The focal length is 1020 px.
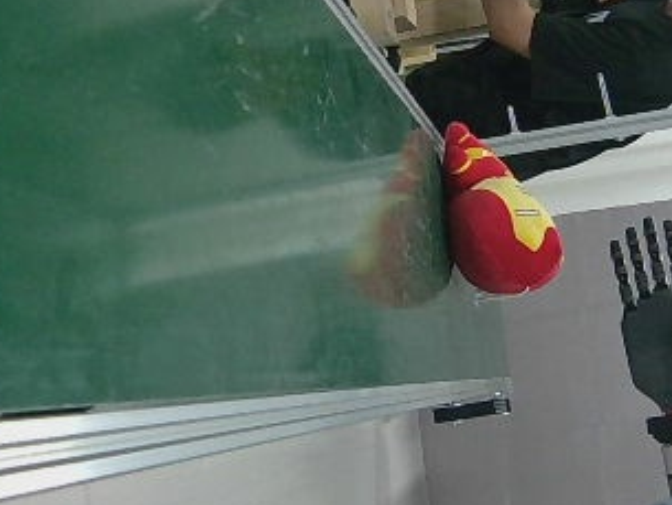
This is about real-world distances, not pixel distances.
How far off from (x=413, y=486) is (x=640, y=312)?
0.521m

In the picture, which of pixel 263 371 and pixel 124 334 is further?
pixel 263 371

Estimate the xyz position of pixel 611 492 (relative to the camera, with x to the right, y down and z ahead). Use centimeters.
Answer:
(47.3, 41.2, 174.2)

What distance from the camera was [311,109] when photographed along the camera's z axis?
1.899ft

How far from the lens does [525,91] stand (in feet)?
6.367

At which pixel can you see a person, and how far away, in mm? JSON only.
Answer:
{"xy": [633, 45], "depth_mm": 1851}

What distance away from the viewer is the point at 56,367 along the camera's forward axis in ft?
0.895

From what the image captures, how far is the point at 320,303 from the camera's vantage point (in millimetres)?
541

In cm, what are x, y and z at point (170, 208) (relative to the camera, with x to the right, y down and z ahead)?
(-5.8, -1.6, 36.0)

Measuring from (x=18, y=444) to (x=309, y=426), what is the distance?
0.250 metres

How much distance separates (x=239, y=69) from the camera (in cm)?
46.0

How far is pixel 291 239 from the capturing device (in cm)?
50.1

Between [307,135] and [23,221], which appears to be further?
[307,135]

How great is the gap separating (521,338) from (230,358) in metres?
1.455

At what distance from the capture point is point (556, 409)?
177.7cm

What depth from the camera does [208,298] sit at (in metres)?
0.382

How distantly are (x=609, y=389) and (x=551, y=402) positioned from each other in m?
0.102

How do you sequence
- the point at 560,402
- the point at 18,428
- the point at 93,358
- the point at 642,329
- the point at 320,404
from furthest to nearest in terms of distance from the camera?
the point at 560,402 > the point at 642,329 > the point at 320,404 > the point at 93,358 > the point at 18,428
